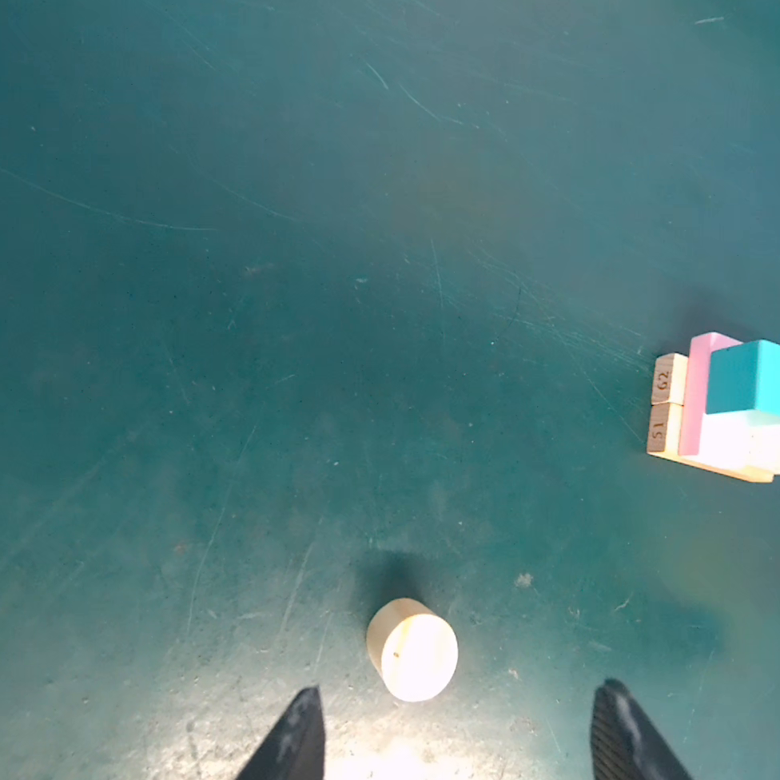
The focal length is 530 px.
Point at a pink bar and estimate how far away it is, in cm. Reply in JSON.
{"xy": [694, 403], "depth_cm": 26.7}
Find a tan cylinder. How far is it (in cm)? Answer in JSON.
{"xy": [412, 642], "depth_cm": 20.2}
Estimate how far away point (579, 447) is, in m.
0.27
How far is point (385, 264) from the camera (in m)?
0.24
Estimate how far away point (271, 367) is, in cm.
22.1
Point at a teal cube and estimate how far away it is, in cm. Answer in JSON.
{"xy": [758, 373], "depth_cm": 23.9}
